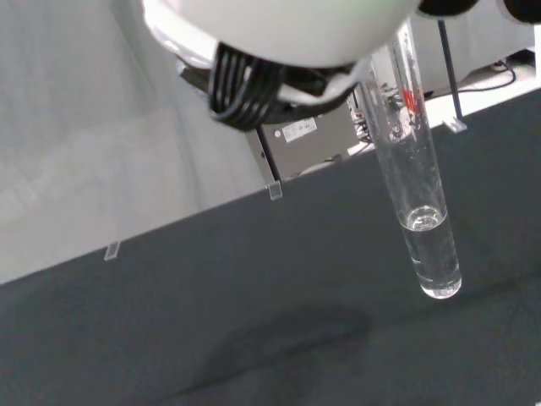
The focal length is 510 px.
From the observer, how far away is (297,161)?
2.127m

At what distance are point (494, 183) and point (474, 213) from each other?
60 millimetres

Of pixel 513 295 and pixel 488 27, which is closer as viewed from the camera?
pixel 513 295

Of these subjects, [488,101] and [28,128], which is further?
[488,101]

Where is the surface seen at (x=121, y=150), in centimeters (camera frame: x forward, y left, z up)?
(147.5, 43.1, 15.1)

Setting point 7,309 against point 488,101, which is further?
point 488,101

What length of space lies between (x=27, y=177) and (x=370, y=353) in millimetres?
1226

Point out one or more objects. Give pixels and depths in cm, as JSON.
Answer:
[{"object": "test tube", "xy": [415, 178], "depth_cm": 34.2}]

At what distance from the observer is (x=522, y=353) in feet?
1.349

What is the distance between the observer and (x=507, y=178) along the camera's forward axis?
0.600m

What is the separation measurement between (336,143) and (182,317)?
1.648 m

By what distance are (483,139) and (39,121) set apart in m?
1.130

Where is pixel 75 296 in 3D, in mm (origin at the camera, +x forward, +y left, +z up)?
(704, 267, -126)

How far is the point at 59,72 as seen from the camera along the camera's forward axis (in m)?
1.347

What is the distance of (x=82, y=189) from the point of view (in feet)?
4.820

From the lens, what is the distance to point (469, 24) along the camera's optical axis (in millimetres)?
2215

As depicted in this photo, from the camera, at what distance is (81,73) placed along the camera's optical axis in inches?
54.01

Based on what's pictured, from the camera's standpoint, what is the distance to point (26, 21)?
1266 millimetres
